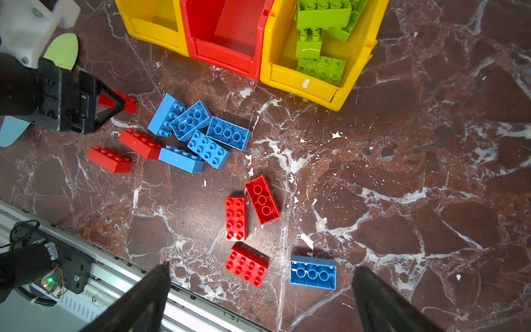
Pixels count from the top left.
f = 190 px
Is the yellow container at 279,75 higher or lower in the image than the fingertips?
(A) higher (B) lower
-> (A)
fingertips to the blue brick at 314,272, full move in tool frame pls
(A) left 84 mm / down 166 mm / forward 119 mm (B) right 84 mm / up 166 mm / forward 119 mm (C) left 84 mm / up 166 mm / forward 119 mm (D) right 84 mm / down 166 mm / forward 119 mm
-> (D)
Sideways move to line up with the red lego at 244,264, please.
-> left 20 mm
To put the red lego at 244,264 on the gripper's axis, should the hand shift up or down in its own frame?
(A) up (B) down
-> (B)
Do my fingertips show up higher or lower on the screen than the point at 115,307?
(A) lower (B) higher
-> (B)
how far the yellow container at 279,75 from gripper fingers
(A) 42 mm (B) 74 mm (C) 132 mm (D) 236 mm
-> (D)
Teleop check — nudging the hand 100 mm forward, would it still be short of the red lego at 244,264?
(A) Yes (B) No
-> (A)
